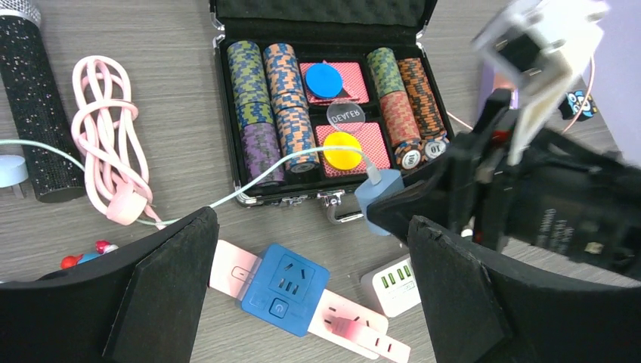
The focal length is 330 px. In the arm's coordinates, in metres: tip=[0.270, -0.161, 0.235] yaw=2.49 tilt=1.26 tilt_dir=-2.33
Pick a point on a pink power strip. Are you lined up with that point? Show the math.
Pink power strip: pixel (354, 333)
Where the gripper would land if it went straight down: (266, 261)
Offset right in the image ≈ 0.079 m
Offset up in the image ≈ -0.056 m
Image right, in the arm's axes = (cos(yaw), sin(yaw)) = (cos(2.49), sin(2.49)) = (-0.795, 0.606)
Image up, in the arm's axes = (-sin(yaw), cos(yaw)) = (-0.606, -0.795)
Move = offset right × image right + offset up × image up = 0.079 × (-0.795, 0.606) + (-0.056) × (-0.606, -0.795) = (-0.029, 0.092) m
Target = tip + move = (0.270, -0.161) + (-0.029, 0.092) = (0.241, -0.069) m
Distance to move = √((-0.029)² + 0.092²) = 0.096 m
Lined up (within 0.02 m)? 0.096 ≥ 0.02, so no
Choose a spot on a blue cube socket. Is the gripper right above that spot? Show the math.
Blue cube socket: pixel (286, 287)
Where the gripper would land if it went straight down: (266, 261)
Offset right in the image ≈ 0.018 m
Offset up in the image ≈ -0.020 m
Image right, in the arm's axes = (cos(yaw), sin(yaw)) = (cos(2.49), sin(2.49)) = (-0.795, 0.606)
Image up, in the arm's axes = (-sin(yaw), cos(yaw)) = (-0.606, -0.795)
Move = offset right × image right + offset up × image up = 0.018 × (-0.795, 0.606) + (-0.020) × (-0.606, -0.795) = (-0.002, 0.027) m
Target = tip + move = (0.270, -0.161) + (-0.002, 0.027) = (0.268, -0.134) m
Distance to move = √((-0.002)² + 0.027²) = 0.027 m
Lined up (within 0.02 m)? 0.027 ≥ 0.02, so no
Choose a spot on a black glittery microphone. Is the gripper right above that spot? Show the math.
Black glittery microphone: pixel (38, 113)
Where the gripper would land if it went straight down: (266, 261)
Offset right in the image ≈ -0.212 m
Offset up in the image ≈ 0.133 m
Image right, in the arm's axes = (cos(yaw), sin(yaw)) = (cos(2.49), sin(2.49)) = (-0.795, 0.606)
Image up, in the arm's axes = (-sin(yaw), cos(yaw)) = (-0.606, -0.795)
Move = offset right × image right + offset up × image up = -0.212 × (-0.795, 0.606) + 0.133 × (-0.606, -0.795) = (0.088, -0.234) m
Target = tip + move = (0.270, -0.161) + (0.088, -0.234) = (0.358, -0.395) m
Distance to move = √(0.088² + (-0.234)²) = 0.250 m
Lined up (within 0.02 m)? 0.250 ≥ 0.02, so no
